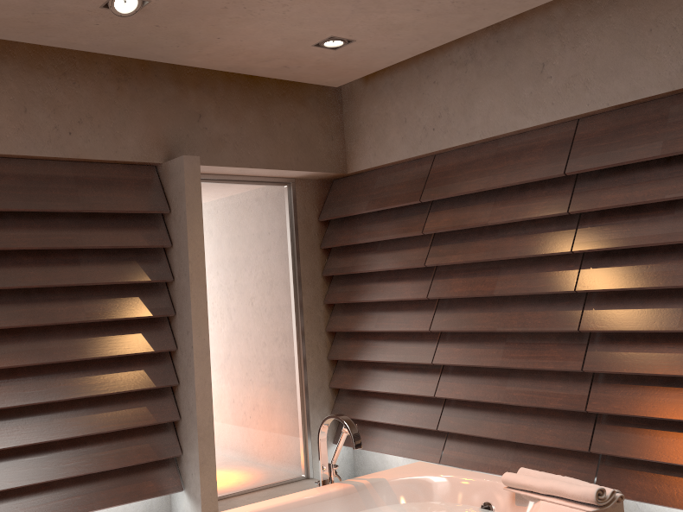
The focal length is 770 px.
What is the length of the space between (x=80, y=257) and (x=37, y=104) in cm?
82

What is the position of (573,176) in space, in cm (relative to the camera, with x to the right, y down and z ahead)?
(115, -39, 384)

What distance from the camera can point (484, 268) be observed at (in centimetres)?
426

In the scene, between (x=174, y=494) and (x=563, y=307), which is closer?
(x=563, y=307)

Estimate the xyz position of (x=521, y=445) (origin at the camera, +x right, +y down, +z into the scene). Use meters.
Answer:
(0.94, 1.00, 4.10)

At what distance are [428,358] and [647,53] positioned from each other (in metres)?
2.02

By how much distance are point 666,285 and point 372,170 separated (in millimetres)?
2184

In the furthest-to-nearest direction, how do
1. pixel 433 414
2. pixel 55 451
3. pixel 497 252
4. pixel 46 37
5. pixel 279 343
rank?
pixel 279 343, pixel 433 414, pixel 497 252, pixel 55 451, pixel 46 37

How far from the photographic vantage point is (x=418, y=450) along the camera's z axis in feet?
15.1

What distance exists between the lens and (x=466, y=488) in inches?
112

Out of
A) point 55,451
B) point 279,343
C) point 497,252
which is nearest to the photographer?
point 55,451

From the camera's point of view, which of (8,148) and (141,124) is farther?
(141,124)

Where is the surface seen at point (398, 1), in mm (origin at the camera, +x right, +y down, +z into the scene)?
(255, -1149, 3441)

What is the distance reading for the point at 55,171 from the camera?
3.94 meters

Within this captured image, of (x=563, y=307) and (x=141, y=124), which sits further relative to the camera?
(x=141, y=124)

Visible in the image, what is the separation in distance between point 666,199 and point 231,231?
2.58 m

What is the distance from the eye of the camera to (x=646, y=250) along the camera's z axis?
3547 millimetres

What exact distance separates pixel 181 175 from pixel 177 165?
8 centimetres

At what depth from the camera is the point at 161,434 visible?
4140 millimetres

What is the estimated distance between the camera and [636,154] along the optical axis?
3481mm

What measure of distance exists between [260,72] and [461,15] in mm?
1247

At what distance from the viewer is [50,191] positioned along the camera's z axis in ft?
12.6

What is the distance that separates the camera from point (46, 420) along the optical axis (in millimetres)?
3743
